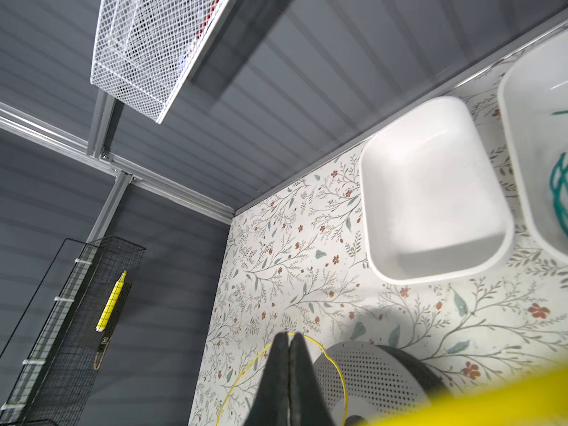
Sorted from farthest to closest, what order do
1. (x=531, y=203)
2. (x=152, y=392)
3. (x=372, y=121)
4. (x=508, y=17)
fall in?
(x=152, y=392) → (x=372, y=121) → (x=508, y=17) → (x=531, y=203)

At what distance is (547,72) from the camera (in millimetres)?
271

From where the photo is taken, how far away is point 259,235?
73.2 cm

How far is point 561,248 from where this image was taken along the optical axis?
210mm

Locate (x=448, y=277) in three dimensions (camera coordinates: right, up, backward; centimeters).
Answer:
(17.7, -6.5, -25.5)

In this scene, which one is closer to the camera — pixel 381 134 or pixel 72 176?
pixel 381 134

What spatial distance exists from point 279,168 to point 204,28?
1.482ft

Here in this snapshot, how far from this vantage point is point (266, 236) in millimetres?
698

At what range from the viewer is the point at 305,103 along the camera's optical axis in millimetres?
512

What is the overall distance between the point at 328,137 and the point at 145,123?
1.520 ft

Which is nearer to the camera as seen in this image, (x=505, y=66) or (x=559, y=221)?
(x=559, y=221)

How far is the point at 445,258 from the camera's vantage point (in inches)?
12.55

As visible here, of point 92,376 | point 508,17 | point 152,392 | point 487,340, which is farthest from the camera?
point 152,392

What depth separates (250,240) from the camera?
76.0 centimetres

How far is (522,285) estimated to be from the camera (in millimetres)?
256

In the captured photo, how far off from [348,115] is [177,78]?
1.133ft

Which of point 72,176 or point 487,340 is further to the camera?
point 72,176

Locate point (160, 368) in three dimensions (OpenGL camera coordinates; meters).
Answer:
(-0.352, -0.419, -0.713)

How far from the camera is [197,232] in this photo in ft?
2.914

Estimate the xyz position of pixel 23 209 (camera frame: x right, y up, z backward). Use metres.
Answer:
(-0.646, 0.008, -0.618)

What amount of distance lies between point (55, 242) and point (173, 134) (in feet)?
1.304

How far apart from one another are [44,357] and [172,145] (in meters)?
0.546

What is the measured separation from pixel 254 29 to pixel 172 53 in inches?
5.87
